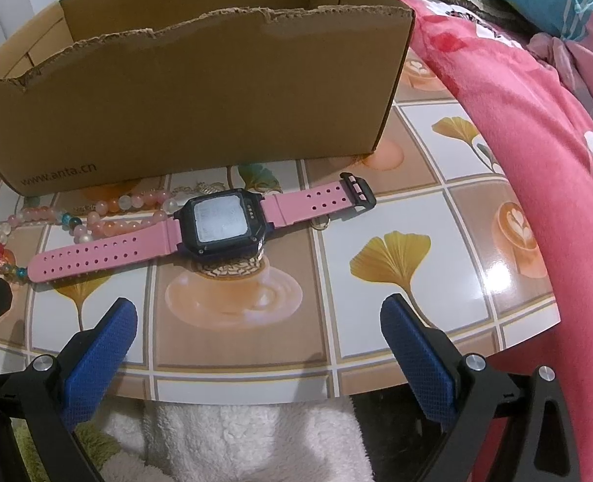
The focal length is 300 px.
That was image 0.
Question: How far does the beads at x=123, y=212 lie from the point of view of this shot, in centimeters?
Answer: 18.2 cm

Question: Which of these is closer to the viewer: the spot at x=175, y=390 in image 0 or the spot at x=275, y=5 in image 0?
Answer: The spot at x=175, y=390 in image 0

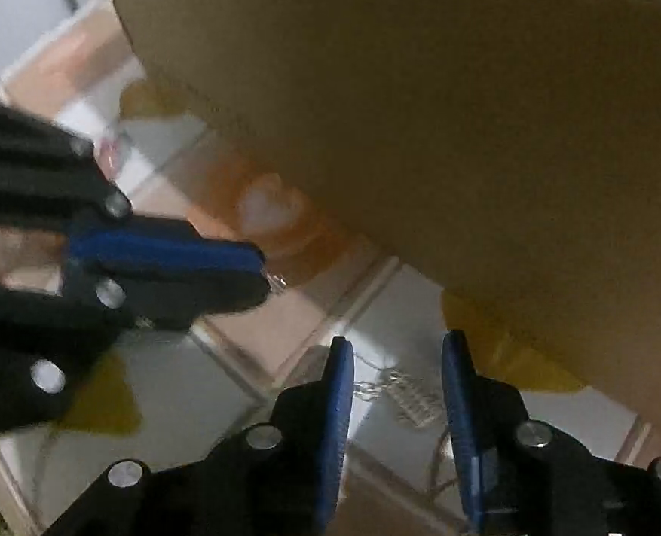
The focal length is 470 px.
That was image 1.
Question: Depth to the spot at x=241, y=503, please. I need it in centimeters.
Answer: 6.5 cm

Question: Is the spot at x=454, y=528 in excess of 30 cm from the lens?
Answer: No

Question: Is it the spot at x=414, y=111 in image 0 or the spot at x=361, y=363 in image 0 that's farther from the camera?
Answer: The spot at x=414, y=111 in image 0

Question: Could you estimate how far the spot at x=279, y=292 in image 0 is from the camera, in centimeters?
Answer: 16.4 cm

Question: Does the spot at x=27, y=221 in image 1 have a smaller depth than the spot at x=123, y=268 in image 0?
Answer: Yes

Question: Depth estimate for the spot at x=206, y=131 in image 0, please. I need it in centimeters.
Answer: 18.1 cm

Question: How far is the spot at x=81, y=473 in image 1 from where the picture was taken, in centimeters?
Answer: 13.5 cm

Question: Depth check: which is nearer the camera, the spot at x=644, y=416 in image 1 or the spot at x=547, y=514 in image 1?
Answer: The spot at x=547, y=514 in image 1

